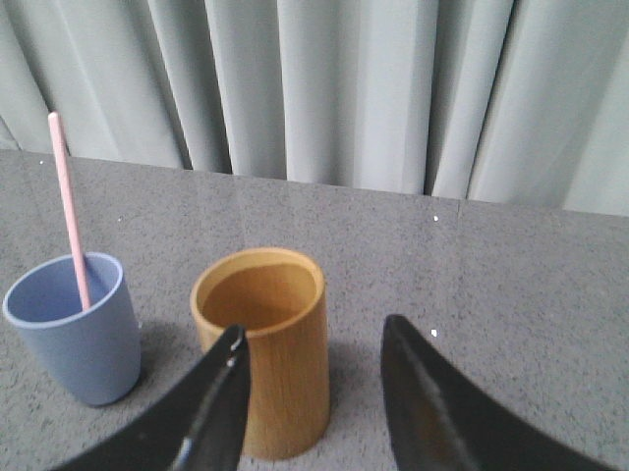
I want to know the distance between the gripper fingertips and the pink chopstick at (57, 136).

The fingertips are 31.3 cm from the pink chopstick at (57, 136).

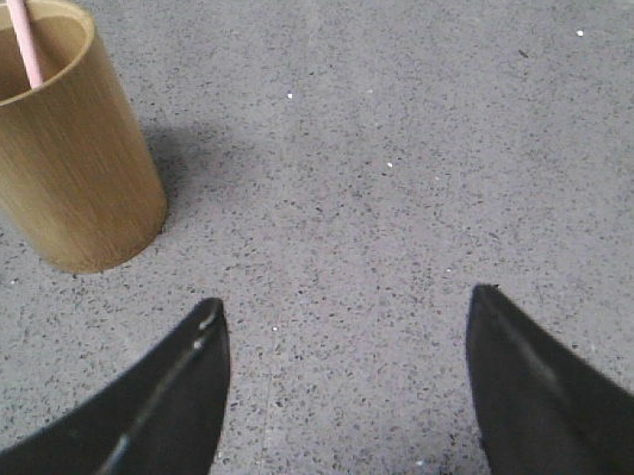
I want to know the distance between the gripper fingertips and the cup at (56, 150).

The fingertips are 20.0 cm from the cup at (56, 150).

